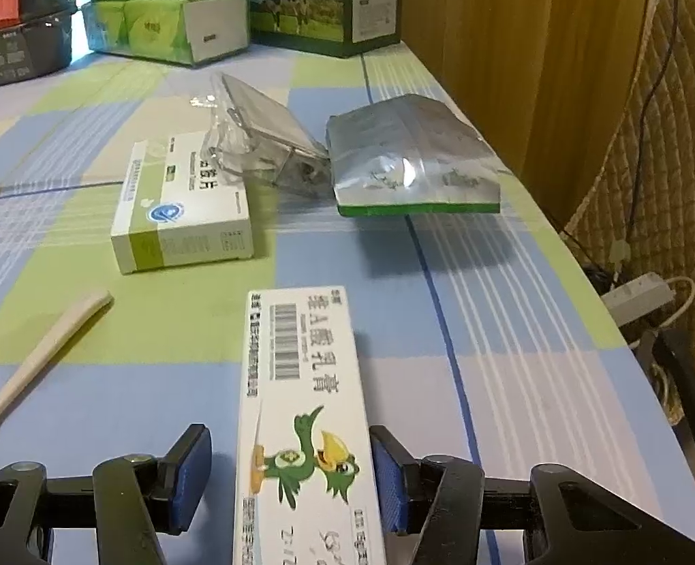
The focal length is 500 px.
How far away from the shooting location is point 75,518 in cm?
7.9

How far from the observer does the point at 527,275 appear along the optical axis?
0.848 ft

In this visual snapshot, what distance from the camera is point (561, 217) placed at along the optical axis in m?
0.956

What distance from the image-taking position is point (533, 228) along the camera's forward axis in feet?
0.973

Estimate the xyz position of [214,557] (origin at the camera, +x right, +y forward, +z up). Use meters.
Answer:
(-0.039, 0.137, -0.085)

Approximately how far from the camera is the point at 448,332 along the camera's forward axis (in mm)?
222

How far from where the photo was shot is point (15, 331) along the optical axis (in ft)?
0.688

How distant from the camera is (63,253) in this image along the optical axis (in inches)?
10.24

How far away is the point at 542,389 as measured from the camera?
19.7 cm

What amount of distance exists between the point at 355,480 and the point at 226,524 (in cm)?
5.7

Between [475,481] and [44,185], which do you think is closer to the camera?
[475,481]

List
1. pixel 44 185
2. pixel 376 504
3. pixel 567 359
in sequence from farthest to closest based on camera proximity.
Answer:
pixel 44 185 > pixel 567 359 > pixel 376 504

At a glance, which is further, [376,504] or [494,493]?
[376,504]

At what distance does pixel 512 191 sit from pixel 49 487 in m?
0.322

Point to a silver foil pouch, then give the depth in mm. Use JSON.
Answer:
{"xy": [414, 160], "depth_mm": 240}

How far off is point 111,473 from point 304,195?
23.6 centimetres

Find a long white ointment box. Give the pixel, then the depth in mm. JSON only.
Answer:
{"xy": [305, 422], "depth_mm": 132}

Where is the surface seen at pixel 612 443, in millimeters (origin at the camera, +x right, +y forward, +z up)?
(106, 175, -61)

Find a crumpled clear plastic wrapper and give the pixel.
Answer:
[261,136]

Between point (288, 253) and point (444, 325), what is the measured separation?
0.297ft
